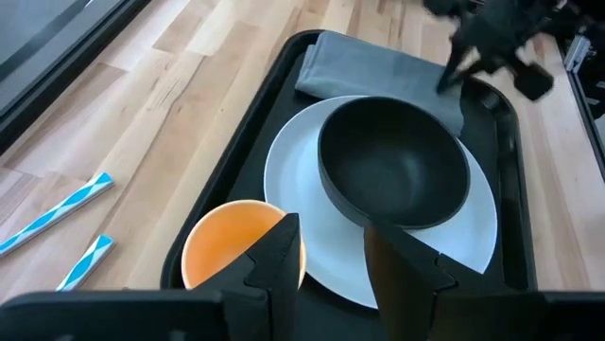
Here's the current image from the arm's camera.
Q1. Point <39, 287> or point <269, 109>: which one is nearer the camera?
A1. Point <39, 287> is nearer the lens.

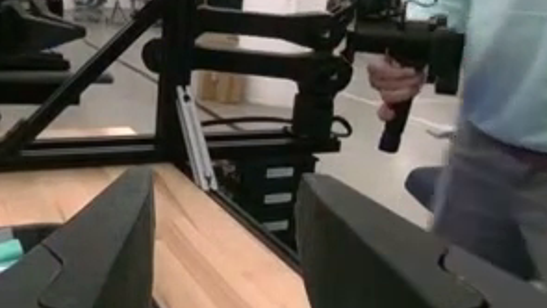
Q2. Point <412, 64> or point <60, 292>: which one is nearer the camera?
A2. Point <60, 292> is nearer the lens.

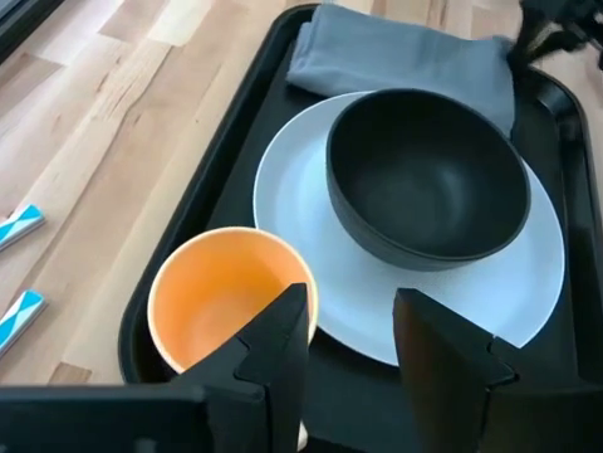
Q3. Point <442, 209> or point <295, 298>: which one is nearer the camera?
A3. Point <295, 298> is nearer the lens.

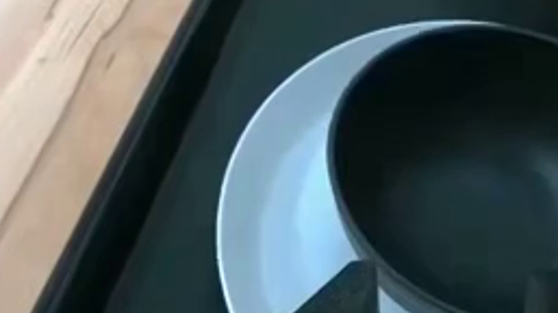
Q4. Point <470, 194> or point <14, 124>: which one is nearer the camera?
A4. Point <470, 194> is nearer the lens.

